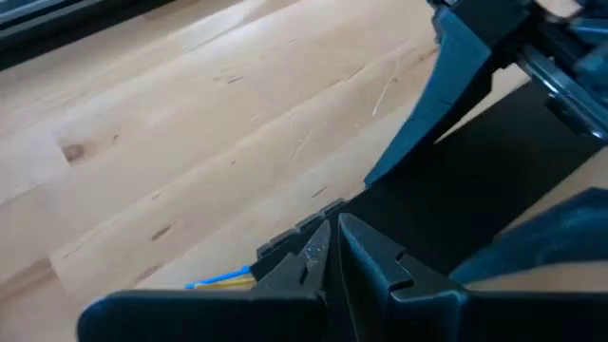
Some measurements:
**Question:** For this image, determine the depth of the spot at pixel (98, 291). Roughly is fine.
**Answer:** about 0.17 m

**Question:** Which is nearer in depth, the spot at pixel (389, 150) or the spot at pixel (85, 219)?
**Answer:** the spot at pixel (389, 150)

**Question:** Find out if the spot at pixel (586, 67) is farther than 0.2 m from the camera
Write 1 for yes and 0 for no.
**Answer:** 0

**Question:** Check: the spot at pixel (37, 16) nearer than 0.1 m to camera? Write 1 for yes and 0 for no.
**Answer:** 0

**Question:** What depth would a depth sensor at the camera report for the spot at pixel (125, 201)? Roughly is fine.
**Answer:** about 0.19 m

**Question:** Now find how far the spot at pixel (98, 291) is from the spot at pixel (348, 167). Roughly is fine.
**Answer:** about 0.17 m

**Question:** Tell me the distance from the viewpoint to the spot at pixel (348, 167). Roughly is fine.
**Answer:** about 0.21 m

